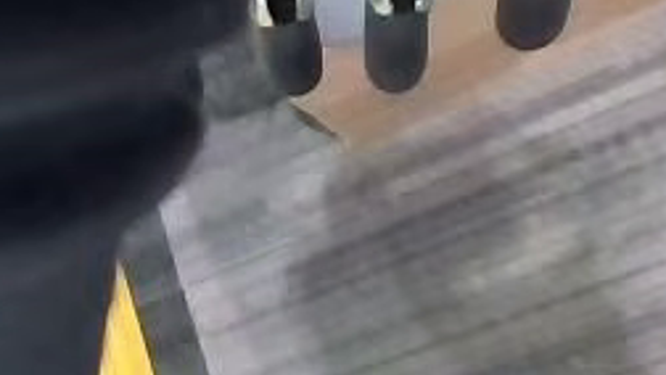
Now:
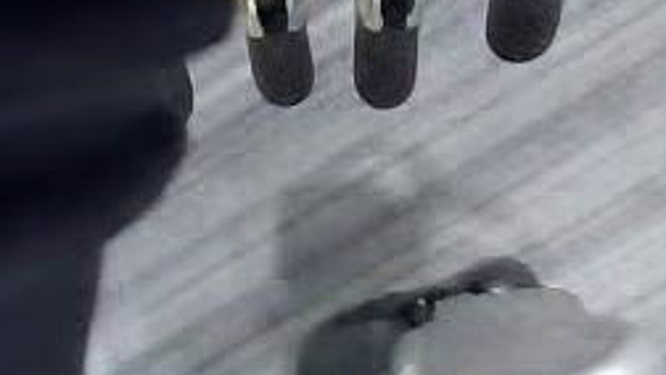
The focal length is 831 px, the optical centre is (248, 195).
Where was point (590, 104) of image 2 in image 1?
out of view
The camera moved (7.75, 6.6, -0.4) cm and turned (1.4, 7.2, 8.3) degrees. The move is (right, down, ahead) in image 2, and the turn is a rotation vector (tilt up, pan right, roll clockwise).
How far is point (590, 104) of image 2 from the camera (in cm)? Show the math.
Match in image 1: out of view, so can't triangulate
Estimated depth ≈ 56.0 cm
